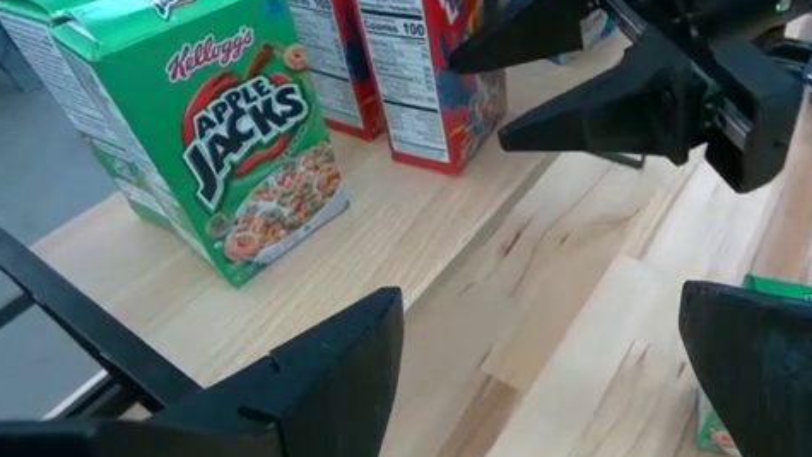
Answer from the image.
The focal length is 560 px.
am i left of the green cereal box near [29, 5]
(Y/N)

N

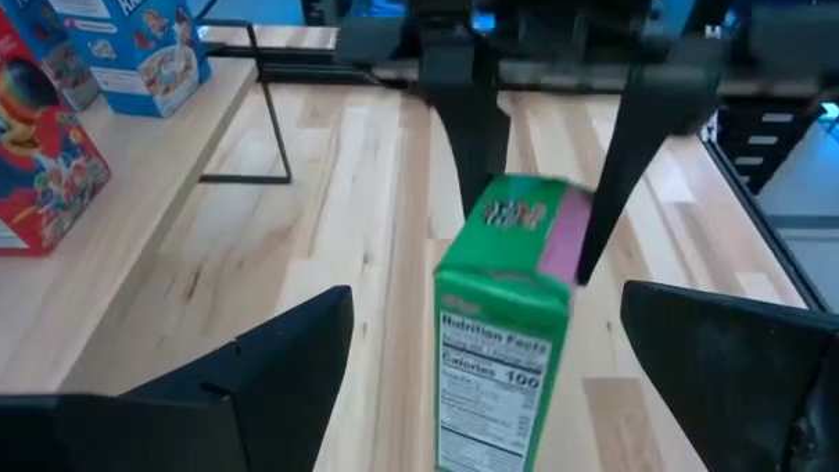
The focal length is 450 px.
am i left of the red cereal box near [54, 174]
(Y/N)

N

